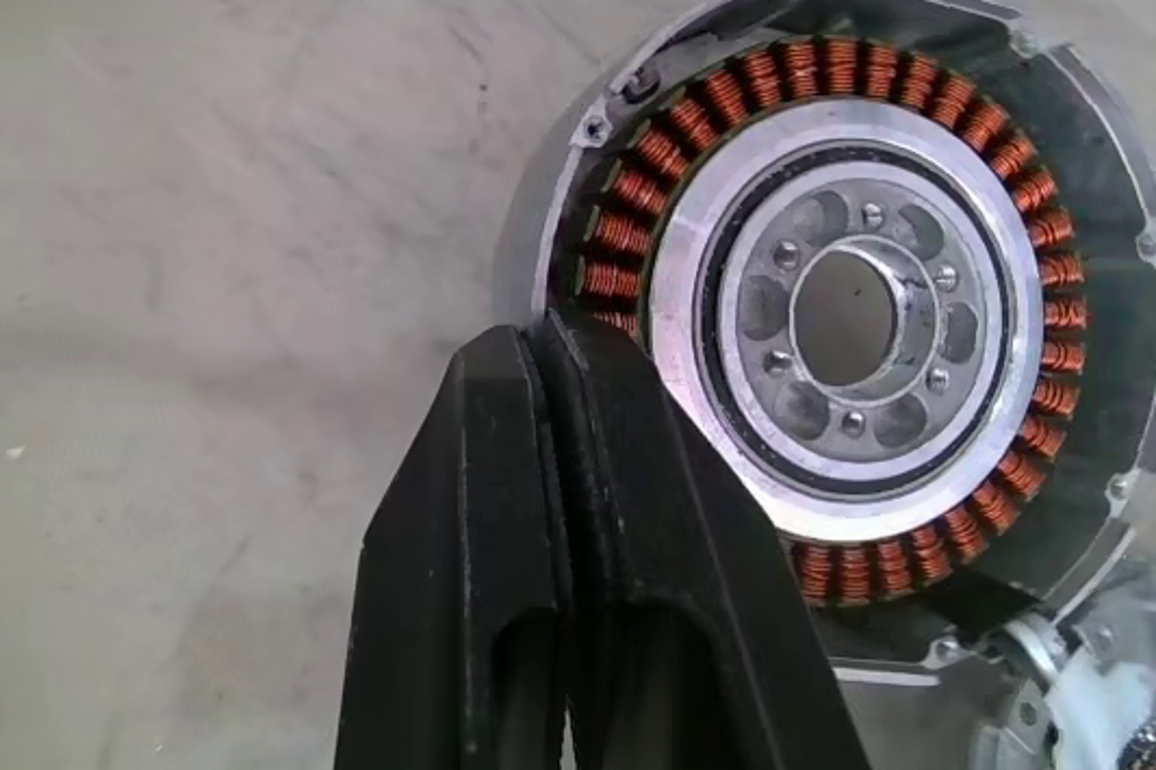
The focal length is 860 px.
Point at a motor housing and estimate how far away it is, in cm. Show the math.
Pixel: (855, 315)
Endpoints: (648, 38), (1128, 539)
Size in the image = sqrt((1128 - 648)**2 + (539 - 38)**2) = 694 px
True size ~ 9.6 cm
Depth = focal length * true size / size in the image = 860 * 9.6 / 694 = 11.9 cm
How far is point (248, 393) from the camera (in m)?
0.129
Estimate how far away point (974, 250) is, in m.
0.118
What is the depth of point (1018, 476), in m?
0.117
